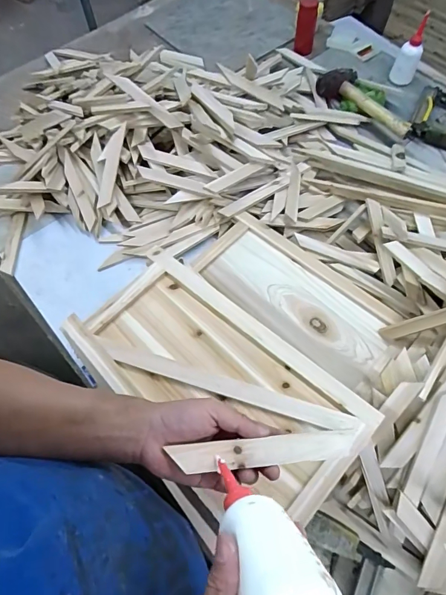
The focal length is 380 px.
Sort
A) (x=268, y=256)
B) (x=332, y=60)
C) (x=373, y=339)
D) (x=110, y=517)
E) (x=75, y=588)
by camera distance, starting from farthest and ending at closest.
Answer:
(x=332, y=60) > (x=268, y=256) > (x=373, y=339) > (x=110, y=517) > (x=75, y=588)

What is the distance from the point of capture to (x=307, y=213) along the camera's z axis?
0.864 m

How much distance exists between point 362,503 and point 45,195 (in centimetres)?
89.6

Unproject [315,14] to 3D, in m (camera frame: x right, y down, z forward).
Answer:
(0.250, -0.766, 1.036)

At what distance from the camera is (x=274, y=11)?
114.1 cm

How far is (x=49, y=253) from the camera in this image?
88.4 centimetres

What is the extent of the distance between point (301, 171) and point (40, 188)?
2.001 ft

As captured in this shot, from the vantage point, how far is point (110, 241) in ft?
2.863

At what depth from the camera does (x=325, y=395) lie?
1.815 feet

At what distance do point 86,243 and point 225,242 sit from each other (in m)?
0.326

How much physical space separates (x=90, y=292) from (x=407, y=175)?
0.733 meters

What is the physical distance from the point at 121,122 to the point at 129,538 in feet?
2.668

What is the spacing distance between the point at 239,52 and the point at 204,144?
51.9 cm

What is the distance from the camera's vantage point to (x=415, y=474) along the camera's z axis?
0.563m

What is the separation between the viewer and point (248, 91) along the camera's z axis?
2.963 feet

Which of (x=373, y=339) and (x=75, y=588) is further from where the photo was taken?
(x=373, y=339)

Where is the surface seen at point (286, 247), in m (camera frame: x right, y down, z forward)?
(0.136, -0.108, 0.815)

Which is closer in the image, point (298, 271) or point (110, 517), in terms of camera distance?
point (110, 517)

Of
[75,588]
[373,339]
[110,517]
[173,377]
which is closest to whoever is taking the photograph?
[75,588]

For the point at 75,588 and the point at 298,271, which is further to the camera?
the point at 298,271

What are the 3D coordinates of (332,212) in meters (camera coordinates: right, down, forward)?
(0.249, -0.194, 0.873)

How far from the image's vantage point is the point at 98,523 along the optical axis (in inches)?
12.14

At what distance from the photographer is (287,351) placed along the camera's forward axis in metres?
0.594
